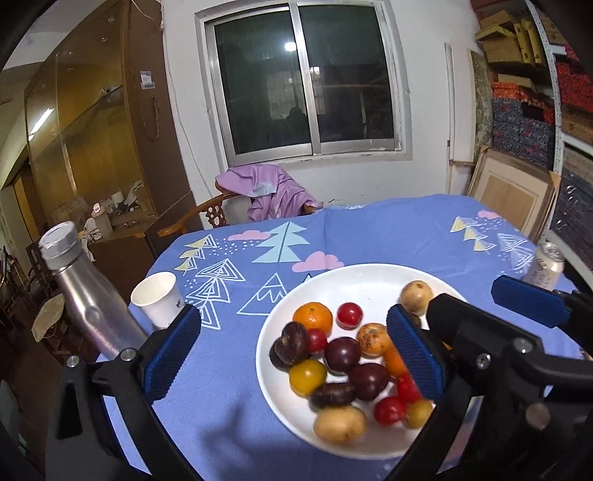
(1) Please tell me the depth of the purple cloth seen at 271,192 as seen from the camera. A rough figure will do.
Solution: Approx. 993 mm
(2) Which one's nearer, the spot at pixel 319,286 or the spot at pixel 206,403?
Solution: The spot at pixel 206,403
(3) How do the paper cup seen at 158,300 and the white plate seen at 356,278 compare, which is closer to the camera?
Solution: The paper cup
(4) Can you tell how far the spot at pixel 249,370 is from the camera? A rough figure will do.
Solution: Approx. 233 mm
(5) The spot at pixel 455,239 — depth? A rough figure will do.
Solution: Approx. 376 mm
